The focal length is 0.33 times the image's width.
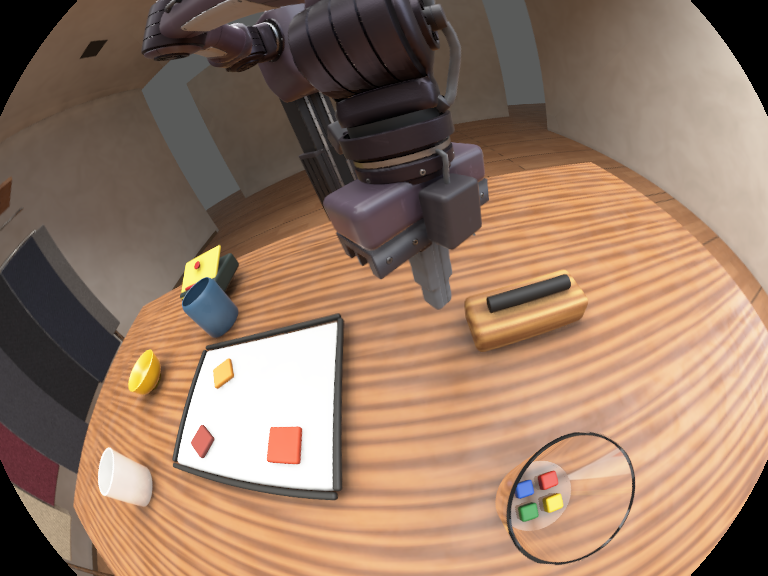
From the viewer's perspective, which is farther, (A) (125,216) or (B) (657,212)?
(A) (125,216)

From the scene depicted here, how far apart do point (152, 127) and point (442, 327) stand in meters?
5.188

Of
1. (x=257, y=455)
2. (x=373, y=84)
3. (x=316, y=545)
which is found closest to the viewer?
(x=373, y=84)

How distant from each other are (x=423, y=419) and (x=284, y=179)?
5.850m

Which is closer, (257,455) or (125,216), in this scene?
(257,455)

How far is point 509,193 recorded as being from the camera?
429 millimetres

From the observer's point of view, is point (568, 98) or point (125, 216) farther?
point (568, 98)

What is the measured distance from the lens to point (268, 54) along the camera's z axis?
1.195 ft

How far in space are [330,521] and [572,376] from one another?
26.0cm

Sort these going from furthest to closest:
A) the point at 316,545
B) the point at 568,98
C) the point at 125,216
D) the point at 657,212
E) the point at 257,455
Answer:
the point at 568,98 > the point at 125,216 > the point at 657,212 > the point at 257,455 > the point at 316,545

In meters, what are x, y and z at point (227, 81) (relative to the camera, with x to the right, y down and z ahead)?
(-3.234, -4.267, 3.272)

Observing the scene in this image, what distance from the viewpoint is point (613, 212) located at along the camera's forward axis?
12.04 inches

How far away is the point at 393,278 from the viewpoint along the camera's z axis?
0.355 meters

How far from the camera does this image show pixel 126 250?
6.663ft

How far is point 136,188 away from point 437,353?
4350 mm

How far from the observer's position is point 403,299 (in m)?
0.321

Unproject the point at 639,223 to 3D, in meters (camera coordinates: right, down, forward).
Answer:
(0.442, -0.112, 0.268)

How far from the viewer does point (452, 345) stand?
254 mm

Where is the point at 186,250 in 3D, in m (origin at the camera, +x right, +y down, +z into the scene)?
(-3.164, -0.601, 3.171)

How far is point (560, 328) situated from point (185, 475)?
508mm

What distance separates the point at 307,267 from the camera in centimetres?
44.6

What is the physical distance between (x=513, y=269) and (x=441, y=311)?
11.3 centimetres

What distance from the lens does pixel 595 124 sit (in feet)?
6.425
